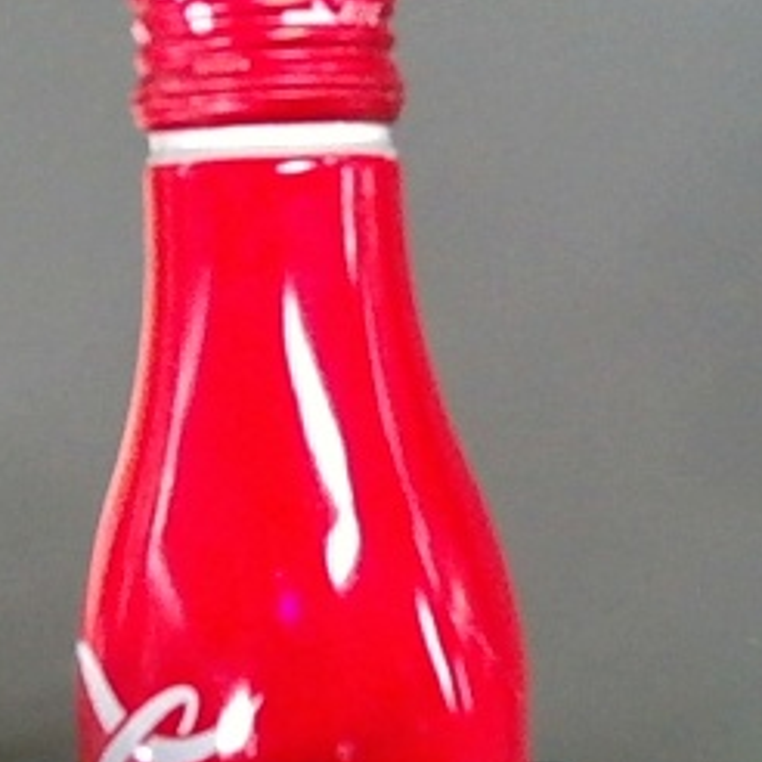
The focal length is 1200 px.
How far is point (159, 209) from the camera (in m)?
0.115
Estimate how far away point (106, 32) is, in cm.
44.4
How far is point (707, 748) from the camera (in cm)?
57.6
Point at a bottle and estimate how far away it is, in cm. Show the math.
Location: (298, 658)
Edge pixels: (93, 553), (496, 544)
Span in pixels = √((496 - 93)² + (553 - 544)²) = 403 px
True span ≈ 4.0 cm
Depth = focal length · true span / span in pixels = 1200 · 4.0 / 403 = 11.9 cm
